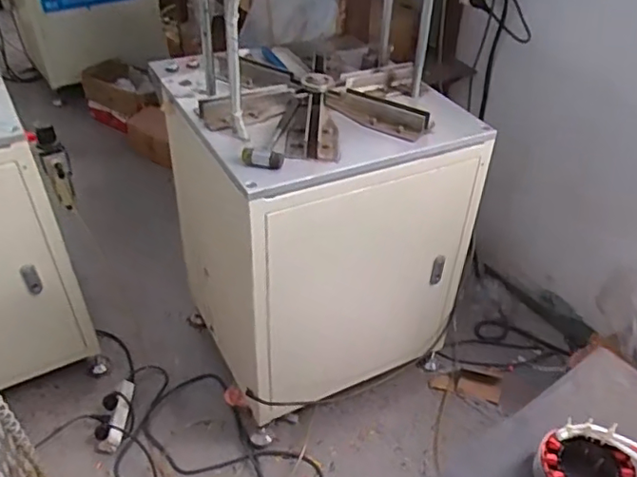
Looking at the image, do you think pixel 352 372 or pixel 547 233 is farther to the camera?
pixel 547 233

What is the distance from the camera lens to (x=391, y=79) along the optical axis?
51.97 inches

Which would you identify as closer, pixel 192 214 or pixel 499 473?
pixel 499 473

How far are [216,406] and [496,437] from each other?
1.052m

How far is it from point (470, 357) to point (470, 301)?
10.27 inches

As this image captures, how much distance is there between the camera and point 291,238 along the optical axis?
1.100 metres

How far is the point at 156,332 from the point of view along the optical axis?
1663mm

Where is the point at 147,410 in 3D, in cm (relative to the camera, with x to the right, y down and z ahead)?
(-43.0, 43.6, 149.6)

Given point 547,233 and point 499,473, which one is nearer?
point 499,473

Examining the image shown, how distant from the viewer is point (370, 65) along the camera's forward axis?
1.375m

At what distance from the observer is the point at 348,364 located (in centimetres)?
140.0

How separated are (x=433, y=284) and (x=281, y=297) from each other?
39.4cm

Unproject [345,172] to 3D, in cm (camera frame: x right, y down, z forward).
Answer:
(4.9, -11.8, 105.7)

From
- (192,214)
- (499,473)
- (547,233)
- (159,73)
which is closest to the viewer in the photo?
(499,473)

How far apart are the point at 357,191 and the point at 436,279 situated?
0.375 metres

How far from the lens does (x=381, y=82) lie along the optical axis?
130.3 centimetres

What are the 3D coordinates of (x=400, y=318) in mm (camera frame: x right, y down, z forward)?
(197, 192, 1397)

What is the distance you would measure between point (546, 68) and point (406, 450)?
1033 millimetres

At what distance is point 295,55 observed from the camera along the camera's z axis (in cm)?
137.5

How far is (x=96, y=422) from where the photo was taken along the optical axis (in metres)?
1.485

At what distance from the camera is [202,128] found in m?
1.134

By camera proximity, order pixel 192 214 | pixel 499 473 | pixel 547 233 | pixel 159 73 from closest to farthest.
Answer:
pixel 499 473, pixel 159 73, pixel 192 214, pixel 547 233

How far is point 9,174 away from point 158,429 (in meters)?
0.693
